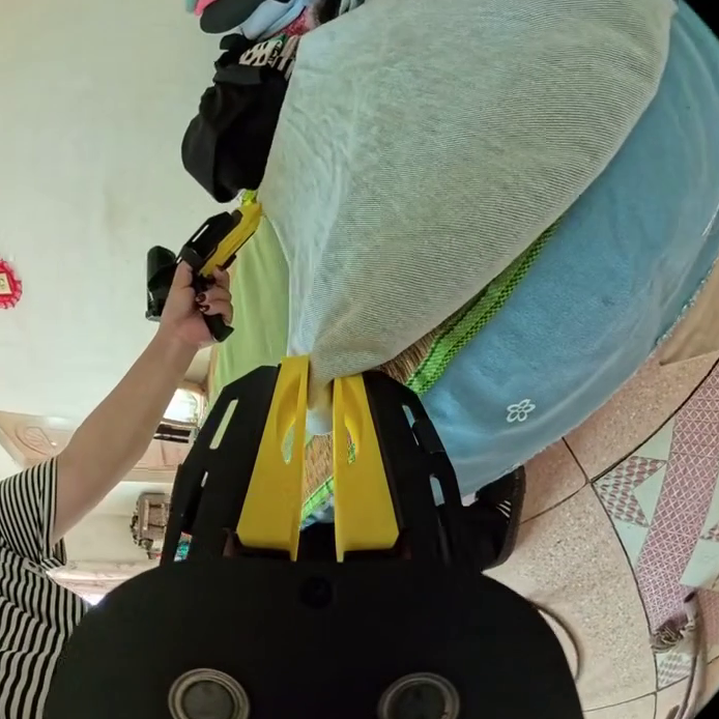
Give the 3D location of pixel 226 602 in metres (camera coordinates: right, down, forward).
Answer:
(-0.022, 0.044, 0.037)

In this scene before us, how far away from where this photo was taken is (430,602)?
4.3 cm

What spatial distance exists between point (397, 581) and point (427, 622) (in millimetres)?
10

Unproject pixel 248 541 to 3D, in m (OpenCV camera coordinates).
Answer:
(-0.024, 0.041, 0.055)

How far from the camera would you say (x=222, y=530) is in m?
0.054

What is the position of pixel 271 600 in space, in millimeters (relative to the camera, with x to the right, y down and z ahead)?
(-14, 43, 40)

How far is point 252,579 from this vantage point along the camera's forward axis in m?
0.042

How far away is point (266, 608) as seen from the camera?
0.125 ft

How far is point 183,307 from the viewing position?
0.296 metres

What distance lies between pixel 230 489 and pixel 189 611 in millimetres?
32

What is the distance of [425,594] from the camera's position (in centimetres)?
4.4

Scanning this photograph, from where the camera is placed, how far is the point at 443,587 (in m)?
0.046

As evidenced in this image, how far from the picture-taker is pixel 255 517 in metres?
0.059

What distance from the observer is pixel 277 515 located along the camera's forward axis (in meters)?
0.061

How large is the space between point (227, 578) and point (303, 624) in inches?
0.65
